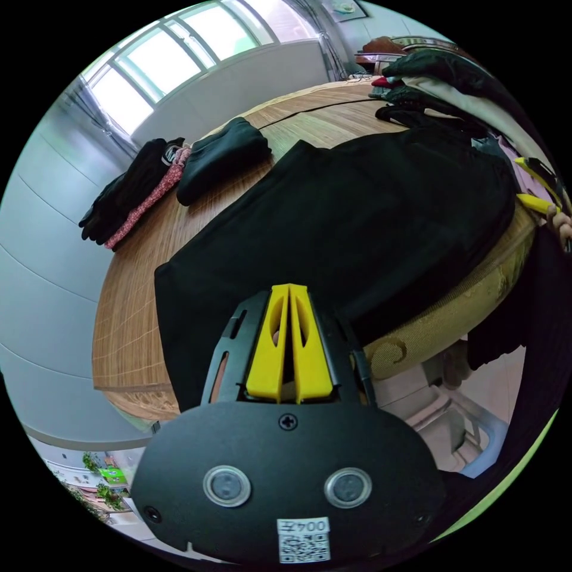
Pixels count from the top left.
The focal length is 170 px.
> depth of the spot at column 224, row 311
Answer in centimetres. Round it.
I'd say 24 centimetres.
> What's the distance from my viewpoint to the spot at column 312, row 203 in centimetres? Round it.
Somewhere near 26 centimetres.
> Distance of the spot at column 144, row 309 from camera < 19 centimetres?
No.
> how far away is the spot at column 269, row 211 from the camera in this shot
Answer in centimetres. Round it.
29 centimetres, roughly.
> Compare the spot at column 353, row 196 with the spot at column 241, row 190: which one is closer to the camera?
The spot at column 353, row 196 is in front.
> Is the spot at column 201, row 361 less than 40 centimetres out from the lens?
Yes.
